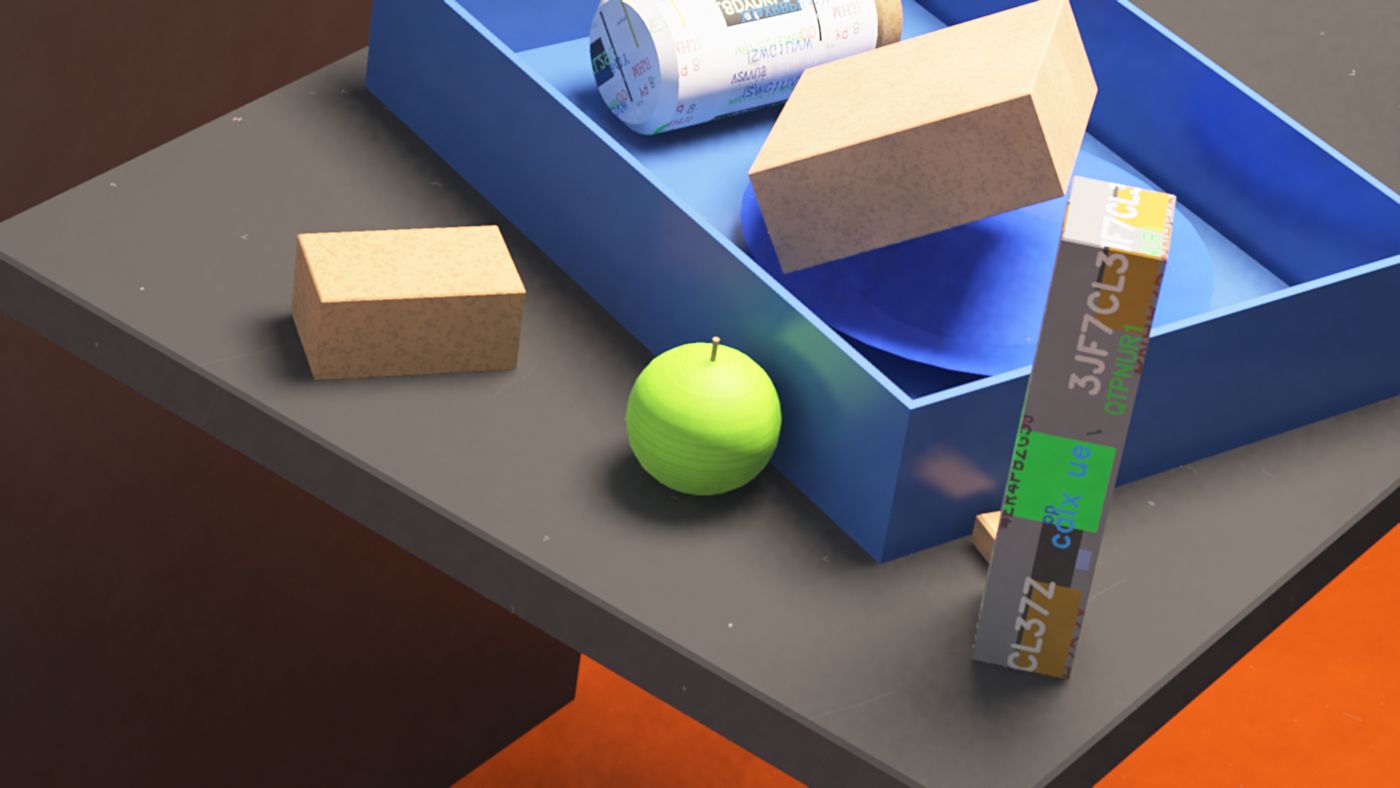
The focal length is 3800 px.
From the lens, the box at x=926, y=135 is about 1.6 m away.
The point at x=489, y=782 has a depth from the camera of 2.5 m.
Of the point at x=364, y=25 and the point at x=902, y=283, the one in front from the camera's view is the point at x=902, y=283.
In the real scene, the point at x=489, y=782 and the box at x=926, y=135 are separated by 1.0 m, point to point.
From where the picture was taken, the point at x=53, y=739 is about 2.1 m away.
